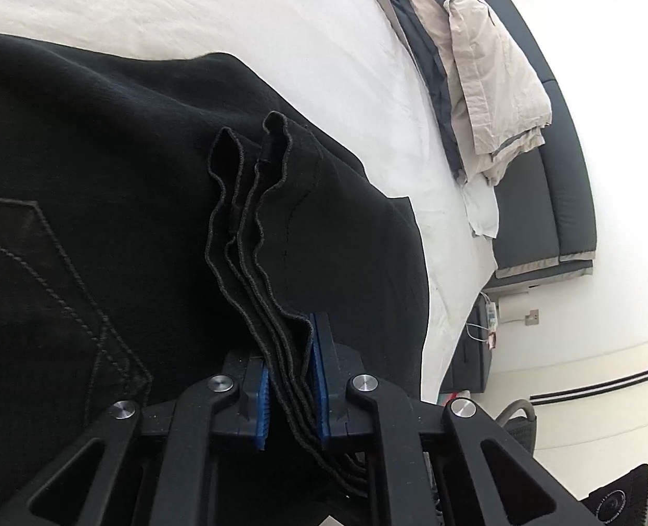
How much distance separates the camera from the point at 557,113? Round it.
118 centimeters
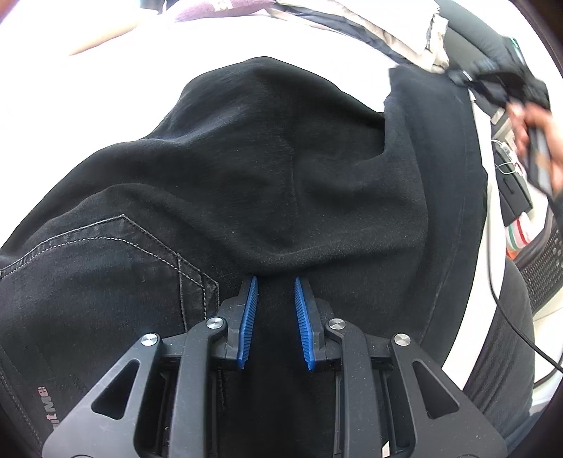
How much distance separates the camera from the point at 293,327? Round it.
12 centimeters
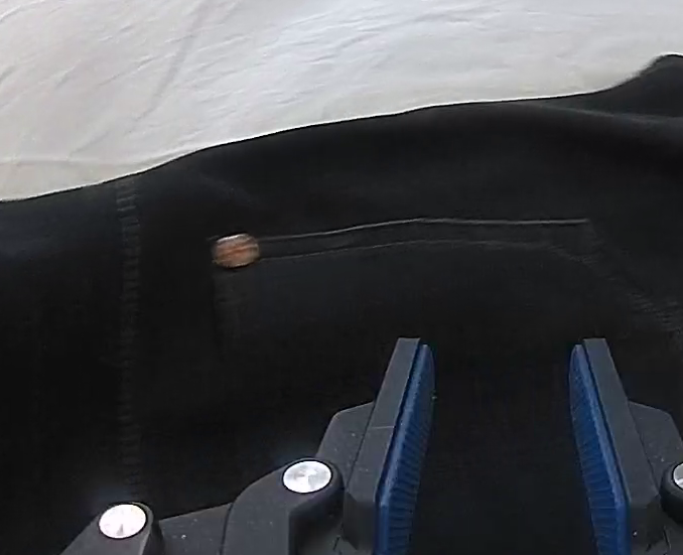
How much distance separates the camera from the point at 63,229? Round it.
19 centimeters
